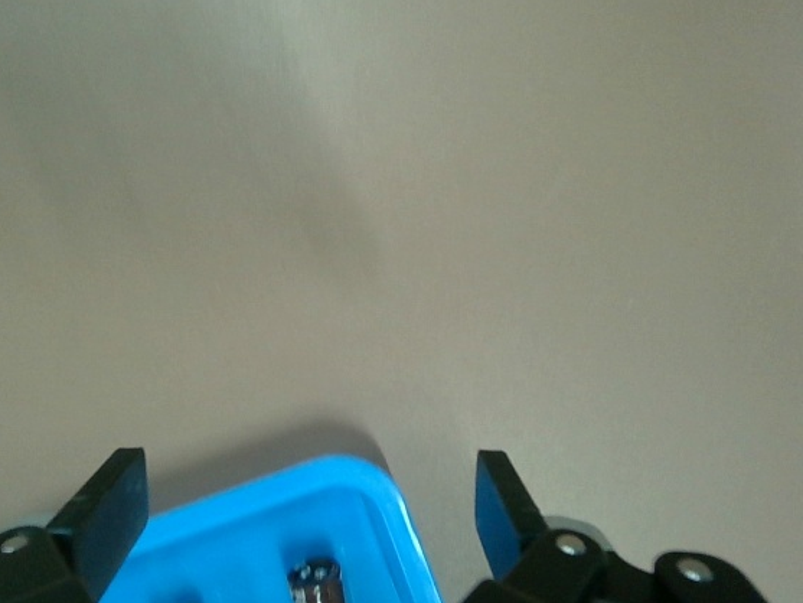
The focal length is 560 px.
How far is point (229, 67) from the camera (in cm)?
31.6
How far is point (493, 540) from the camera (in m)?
0.13
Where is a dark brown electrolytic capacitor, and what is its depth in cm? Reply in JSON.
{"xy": [315, 580], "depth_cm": 30.0}
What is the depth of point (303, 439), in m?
0.32
